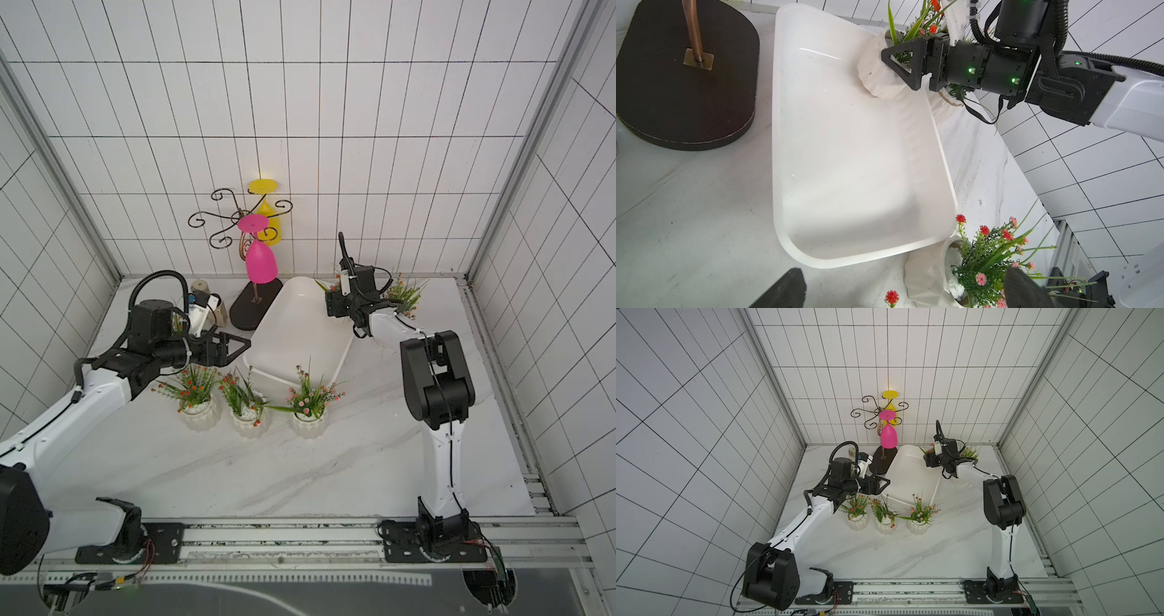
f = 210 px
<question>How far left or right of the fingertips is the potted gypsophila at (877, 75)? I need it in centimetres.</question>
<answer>left by 3.5 cm</answer>
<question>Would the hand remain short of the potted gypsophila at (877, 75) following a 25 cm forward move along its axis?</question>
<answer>yes</answer>
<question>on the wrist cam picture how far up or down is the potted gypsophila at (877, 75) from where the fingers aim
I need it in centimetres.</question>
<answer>up by 3.8 cm</answer>
